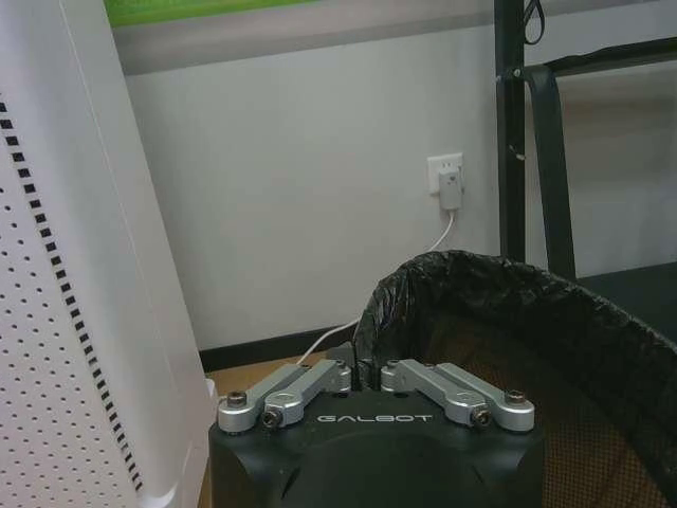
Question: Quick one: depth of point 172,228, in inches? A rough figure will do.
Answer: 36 inches

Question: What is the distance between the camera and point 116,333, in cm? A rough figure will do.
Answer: 45 centimetres

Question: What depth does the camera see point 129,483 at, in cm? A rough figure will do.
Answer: 47 centimetres

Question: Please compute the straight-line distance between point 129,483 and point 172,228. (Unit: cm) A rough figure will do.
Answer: 57 centimetres

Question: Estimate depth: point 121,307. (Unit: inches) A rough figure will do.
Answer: 18 inches

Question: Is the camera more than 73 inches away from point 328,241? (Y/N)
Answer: N

